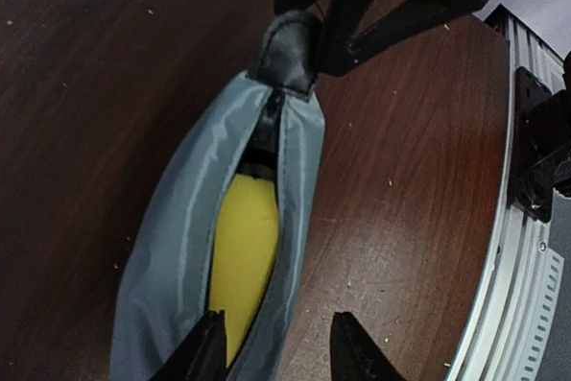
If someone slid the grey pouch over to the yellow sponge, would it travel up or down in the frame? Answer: up
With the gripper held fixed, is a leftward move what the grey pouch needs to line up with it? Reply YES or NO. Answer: NO
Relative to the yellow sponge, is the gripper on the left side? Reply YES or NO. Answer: NO
